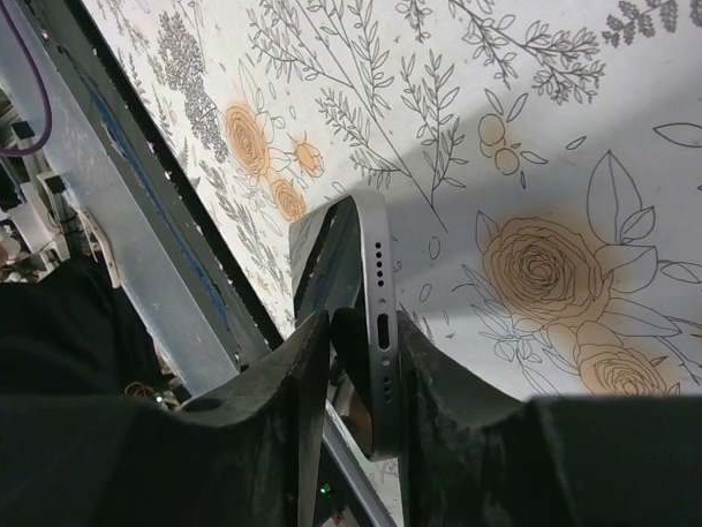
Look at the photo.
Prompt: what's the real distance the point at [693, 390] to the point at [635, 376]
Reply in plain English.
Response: It's about 1.5 centimetres.

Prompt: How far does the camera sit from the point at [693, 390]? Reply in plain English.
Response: It's roughly 12.3 centimetres from the lens.

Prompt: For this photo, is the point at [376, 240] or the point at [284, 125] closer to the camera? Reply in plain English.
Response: The point at [376, 240] is closest.

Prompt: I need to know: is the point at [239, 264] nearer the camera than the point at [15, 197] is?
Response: Yep.

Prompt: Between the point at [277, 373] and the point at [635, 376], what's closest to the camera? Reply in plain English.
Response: Should be the point at [277, 373].

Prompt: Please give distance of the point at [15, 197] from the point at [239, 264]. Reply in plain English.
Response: Best guess: 207.7 centimetres.

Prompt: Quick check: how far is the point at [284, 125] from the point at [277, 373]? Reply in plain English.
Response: About 15.0 centimetres, straight-line.

